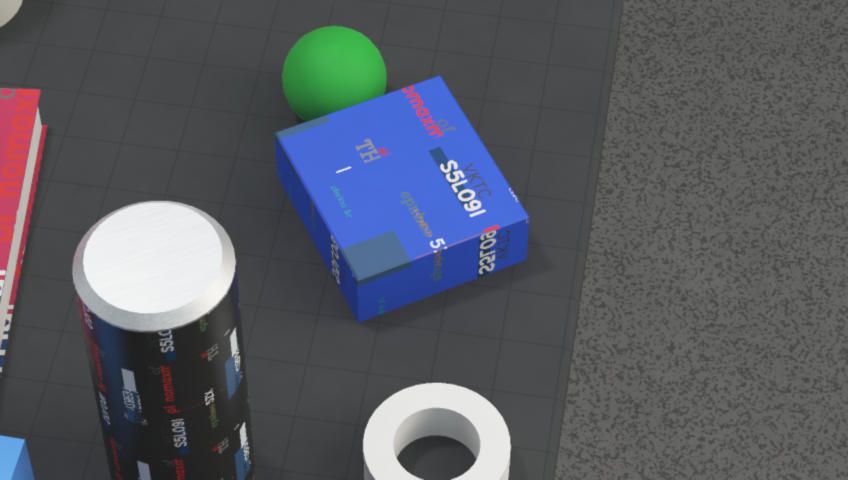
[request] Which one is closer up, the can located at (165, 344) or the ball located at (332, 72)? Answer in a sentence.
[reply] The can is nearer.
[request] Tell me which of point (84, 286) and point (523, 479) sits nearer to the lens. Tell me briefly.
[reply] point (84, 286)
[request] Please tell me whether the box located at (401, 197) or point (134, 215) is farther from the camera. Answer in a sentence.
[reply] I think the box located at (401, 197).
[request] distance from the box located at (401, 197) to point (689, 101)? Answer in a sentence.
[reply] They're about 98.7 centimetres apart.
